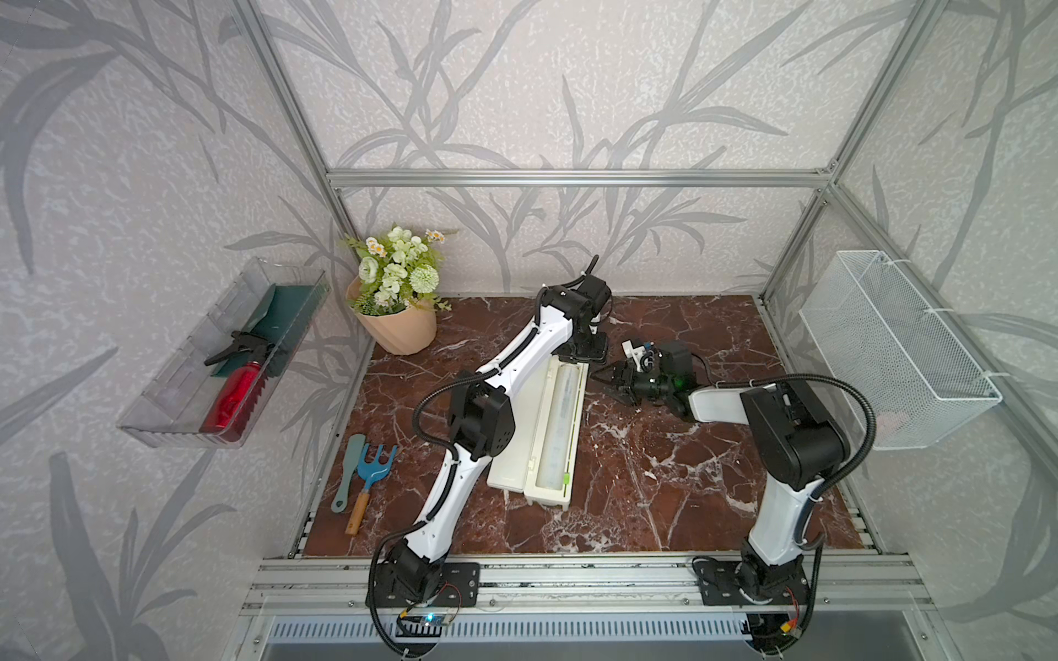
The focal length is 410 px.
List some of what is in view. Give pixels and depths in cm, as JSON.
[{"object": "terracotta flower pot", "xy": [417, 326], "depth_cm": 96.5}]
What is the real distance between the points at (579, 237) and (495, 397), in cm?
66.7
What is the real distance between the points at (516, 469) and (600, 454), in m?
0.212
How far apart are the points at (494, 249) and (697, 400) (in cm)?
69.9
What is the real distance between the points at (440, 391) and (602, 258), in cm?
75.6
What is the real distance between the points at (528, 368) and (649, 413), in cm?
46.6
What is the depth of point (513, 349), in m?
0.631
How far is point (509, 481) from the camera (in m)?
0.800
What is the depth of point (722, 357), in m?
1.093
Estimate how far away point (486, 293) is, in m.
1.269
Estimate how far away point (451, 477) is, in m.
0.630
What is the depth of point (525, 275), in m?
1.227
